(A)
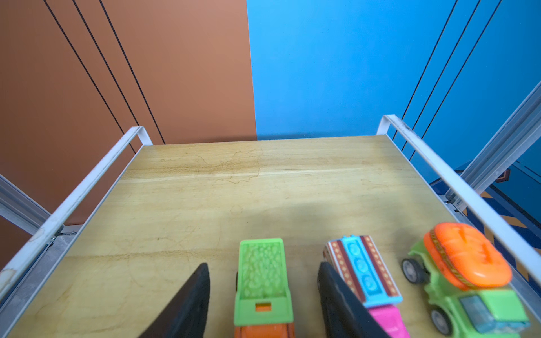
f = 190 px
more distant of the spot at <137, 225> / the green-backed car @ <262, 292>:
the spot at <137, 225>
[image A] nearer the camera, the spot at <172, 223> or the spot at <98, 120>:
the spot at <172, 223>
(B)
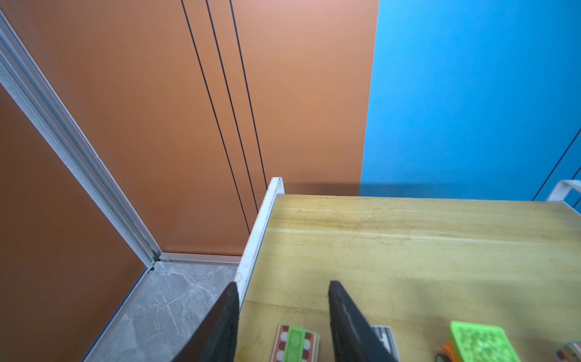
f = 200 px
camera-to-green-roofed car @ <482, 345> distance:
10 centimetres
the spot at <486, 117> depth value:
33 centimetres
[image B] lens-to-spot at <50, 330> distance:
41 centimetres
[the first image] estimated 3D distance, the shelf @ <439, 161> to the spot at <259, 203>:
15 centimetres
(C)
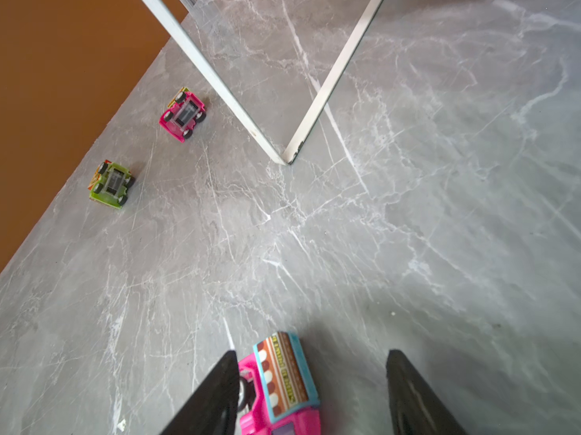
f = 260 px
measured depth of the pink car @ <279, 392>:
11 centimetres
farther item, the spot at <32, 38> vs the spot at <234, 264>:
the spot at <32, 38>
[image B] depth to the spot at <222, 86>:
36 centimetres
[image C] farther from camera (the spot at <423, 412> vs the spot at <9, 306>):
the spot at <9, 306>
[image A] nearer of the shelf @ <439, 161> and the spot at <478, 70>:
the shelf @ <439, 161>
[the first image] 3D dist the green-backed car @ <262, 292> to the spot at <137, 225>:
12 centimetres
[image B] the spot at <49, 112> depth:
40 centimetres
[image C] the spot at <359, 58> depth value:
21 centimetres
